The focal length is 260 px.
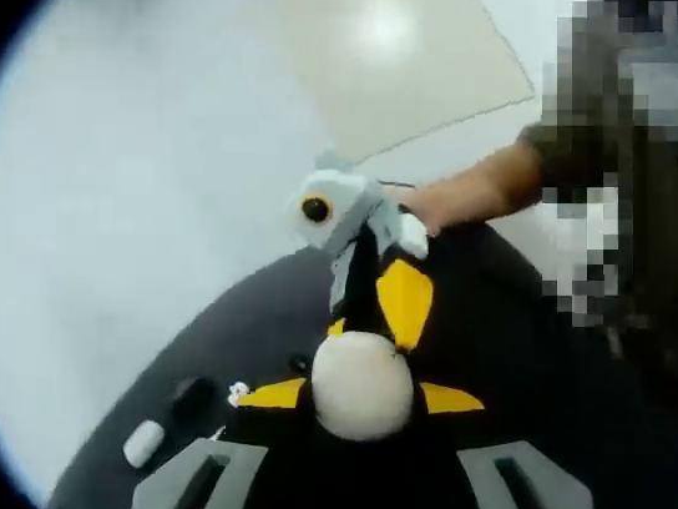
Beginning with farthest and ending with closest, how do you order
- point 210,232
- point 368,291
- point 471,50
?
point 210,232 → point 471,50 → point 368,291

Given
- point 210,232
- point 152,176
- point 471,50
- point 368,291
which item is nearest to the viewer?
point 368,291

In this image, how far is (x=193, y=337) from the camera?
46.5cm

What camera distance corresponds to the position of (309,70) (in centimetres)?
62.5

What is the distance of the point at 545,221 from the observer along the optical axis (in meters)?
0.63

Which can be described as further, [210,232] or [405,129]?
[210,232]

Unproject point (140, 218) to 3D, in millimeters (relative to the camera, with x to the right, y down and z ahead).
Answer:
(-554, -102, 574)

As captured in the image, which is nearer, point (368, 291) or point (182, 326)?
point (368, 291)

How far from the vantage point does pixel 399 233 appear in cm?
15.9

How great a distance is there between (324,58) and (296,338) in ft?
2.41

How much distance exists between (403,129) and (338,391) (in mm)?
708

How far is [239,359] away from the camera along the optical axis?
0.27m

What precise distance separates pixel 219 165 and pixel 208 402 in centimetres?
75.1

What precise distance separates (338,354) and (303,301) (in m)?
0.25

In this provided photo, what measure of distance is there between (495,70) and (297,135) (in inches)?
24.30

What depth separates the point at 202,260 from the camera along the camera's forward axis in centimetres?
76.7

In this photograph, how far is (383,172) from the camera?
70.6 cm

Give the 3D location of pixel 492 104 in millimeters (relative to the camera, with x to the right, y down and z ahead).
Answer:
(423, -435, 566)

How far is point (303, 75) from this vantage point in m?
0.63

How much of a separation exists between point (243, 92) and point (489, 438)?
898 mm

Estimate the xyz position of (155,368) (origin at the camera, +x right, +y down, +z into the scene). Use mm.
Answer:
(-381, 224, 404)

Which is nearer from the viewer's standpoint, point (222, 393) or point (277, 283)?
point (222, 393)

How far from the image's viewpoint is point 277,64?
626 millimetres
